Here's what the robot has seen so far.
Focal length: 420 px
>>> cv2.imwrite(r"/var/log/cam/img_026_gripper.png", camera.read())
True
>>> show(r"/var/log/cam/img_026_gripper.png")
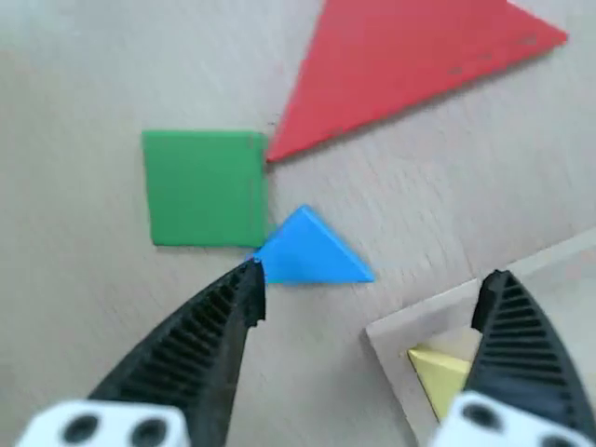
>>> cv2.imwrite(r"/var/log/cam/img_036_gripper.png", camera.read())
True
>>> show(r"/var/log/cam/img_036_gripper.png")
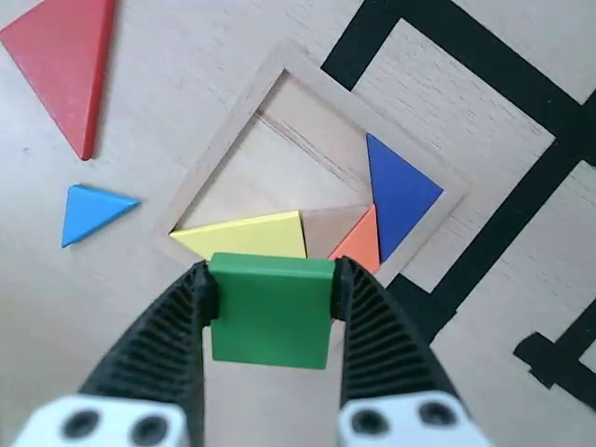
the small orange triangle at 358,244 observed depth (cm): 22
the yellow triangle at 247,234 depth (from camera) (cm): 22
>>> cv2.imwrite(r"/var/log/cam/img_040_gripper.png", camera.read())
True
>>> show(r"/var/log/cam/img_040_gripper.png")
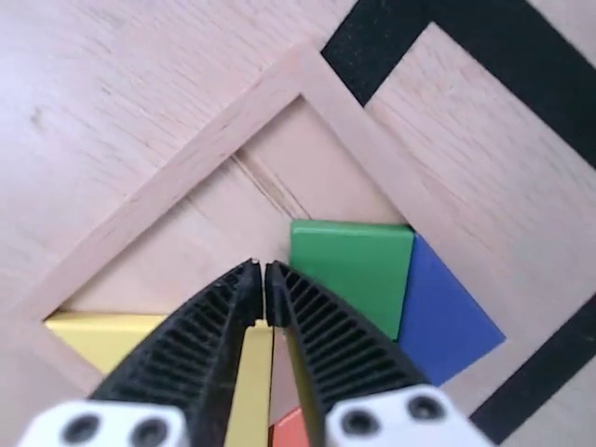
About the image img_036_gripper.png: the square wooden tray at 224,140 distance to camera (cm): 21
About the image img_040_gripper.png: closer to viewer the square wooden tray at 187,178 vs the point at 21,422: square wooden tray at 187,178
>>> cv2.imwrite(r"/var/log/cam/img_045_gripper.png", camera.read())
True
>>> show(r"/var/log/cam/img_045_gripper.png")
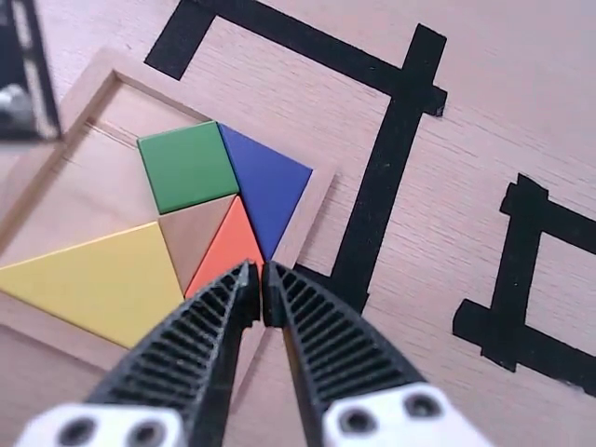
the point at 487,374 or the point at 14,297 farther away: point at 487,374
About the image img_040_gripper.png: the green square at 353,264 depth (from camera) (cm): 13
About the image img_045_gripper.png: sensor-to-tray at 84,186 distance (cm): 18
